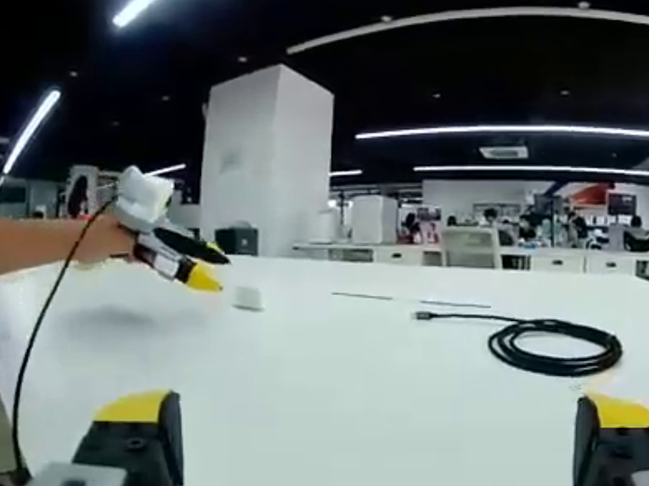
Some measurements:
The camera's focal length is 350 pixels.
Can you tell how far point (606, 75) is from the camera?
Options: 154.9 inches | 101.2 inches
101.2 inches
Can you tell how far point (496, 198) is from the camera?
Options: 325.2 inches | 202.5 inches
202.5 inches
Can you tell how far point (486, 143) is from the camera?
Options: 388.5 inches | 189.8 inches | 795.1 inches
189.8 inches
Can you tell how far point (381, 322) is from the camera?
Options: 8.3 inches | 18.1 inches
18.1 inches
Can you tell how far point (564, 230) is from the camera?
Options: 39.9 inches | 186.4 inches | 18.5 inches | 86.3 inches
186.4 inches
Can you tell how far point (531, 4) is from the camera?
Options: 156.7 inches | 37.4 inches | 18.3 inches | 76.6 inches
76.6 inches
